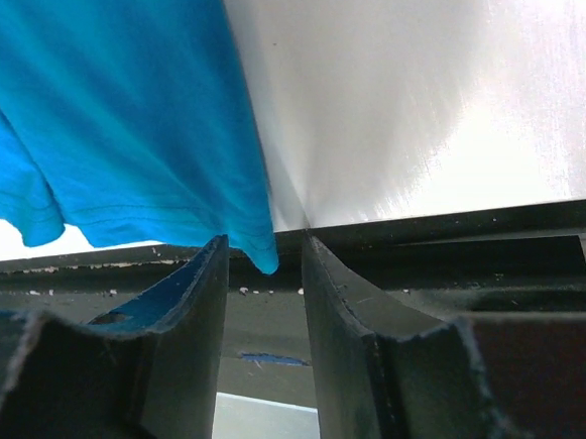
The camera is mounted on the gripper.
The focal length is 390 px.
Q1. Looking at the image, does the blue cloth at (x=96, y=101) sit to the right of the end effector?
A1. no

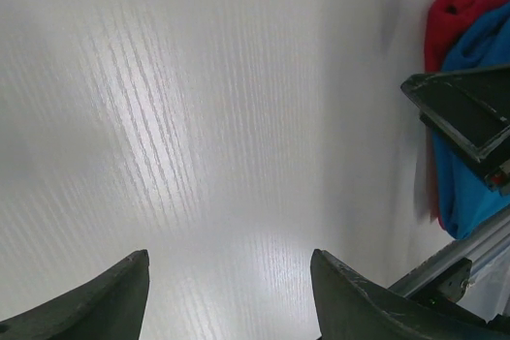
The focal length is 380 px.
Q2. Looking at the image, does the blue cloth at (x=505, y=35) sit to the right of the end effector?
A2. yes

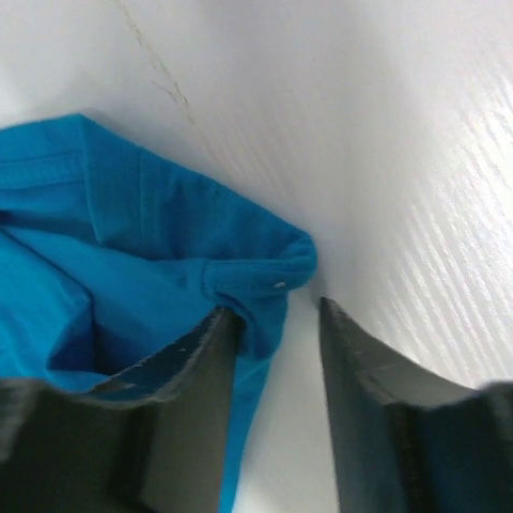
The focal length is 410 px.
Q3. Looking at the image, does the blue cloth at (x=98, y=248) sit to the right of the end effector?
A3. no

